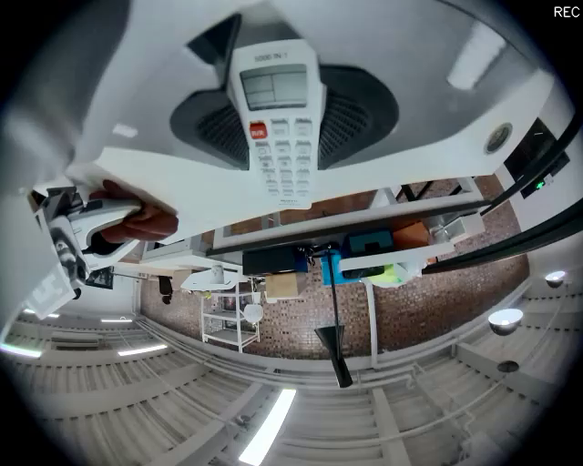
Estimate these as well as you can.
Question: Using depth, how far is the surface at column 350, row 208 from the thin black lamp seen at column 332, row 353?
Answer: 170.5cm.

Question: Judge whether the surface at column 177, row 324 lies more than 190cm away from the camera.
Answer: Yes.

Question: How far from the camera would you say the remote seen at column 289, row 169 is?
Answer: 9.4cm.

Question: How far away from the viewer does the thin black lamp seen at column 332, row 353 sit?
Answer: 40.7cm.

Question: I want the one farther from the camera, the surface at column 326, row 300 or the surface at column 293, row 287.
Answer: The surface at column 326, row 300.

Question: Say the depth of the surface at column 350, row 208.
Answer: 175.1cm.

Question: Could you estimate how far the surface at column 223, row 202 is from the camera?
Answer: 18.3cm.

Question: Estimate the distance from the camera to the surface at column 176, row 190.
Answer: 14.4cm.

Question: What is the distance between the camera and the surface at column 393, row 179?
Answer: 15.3cm.

